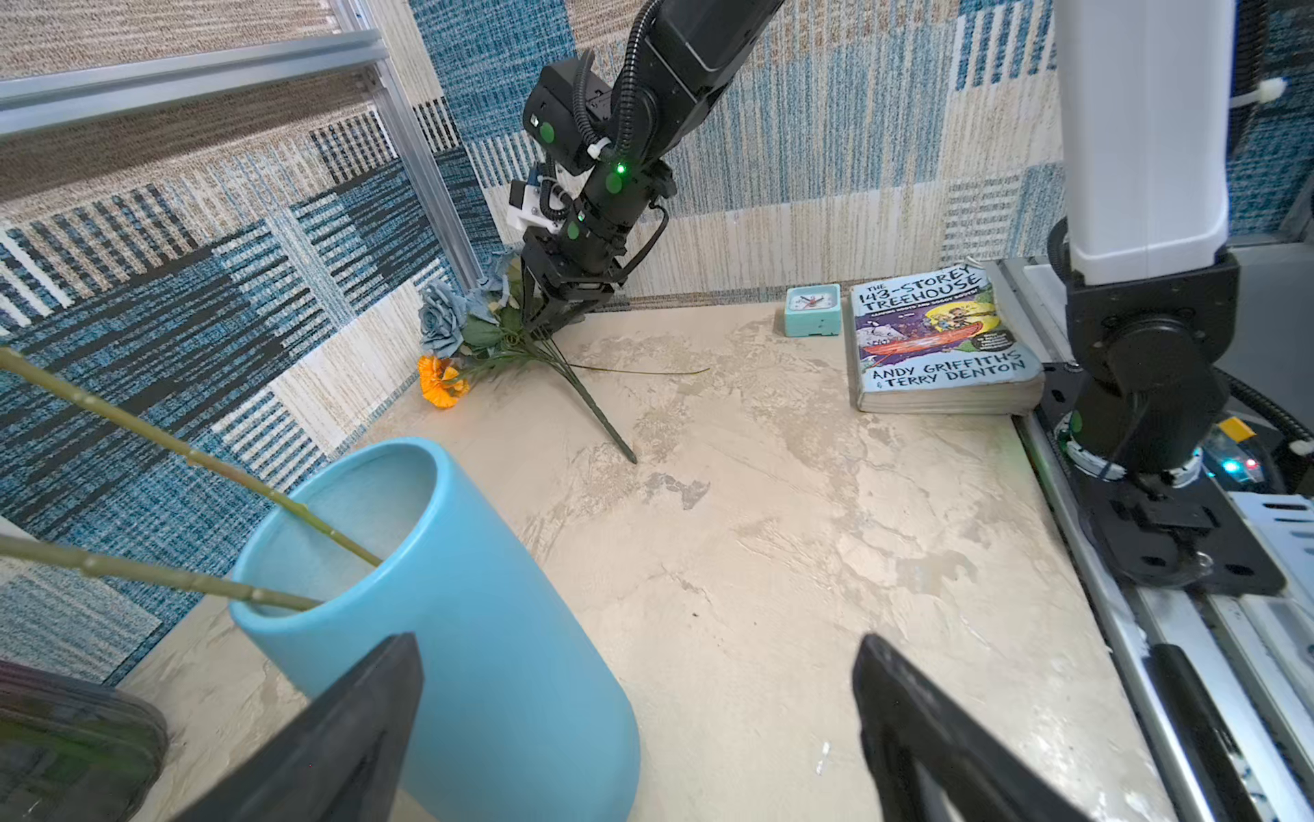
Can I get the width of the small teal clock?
59 millimeters
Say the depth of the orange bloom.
595 millimeters
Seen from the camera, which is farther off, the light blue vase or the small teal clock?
The small teal clock
